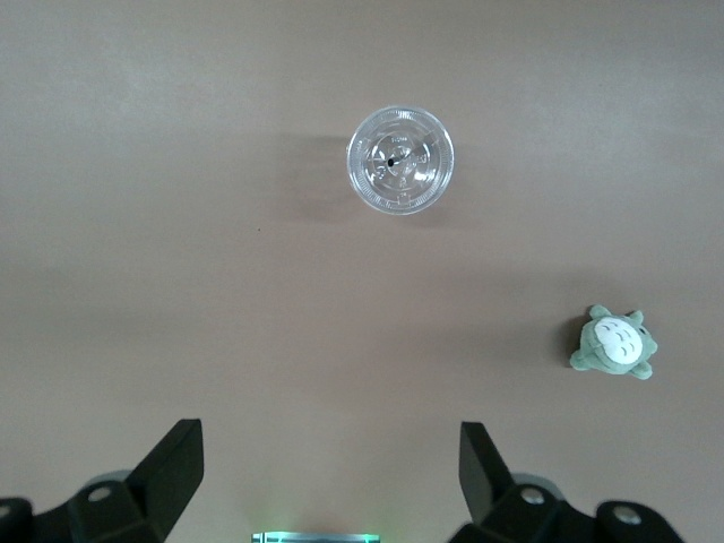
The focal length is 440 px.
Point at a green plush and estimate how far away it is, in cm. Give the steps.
Position in the image: (617, 345)
Opposite edges: (611, 372), (619, 316)
Size in the image = sqrt((619 - 611)^2 + (372 - 316)^2) = 57 px
Physical size: about 7.3 cm
Depth = focal length * physical size / size in the image = 440 * 7.3 / 57 = 56.4 cm
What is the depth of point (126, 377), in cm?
58.8
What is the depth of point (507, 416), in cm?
63.9
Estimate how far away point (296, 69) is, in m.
0.509
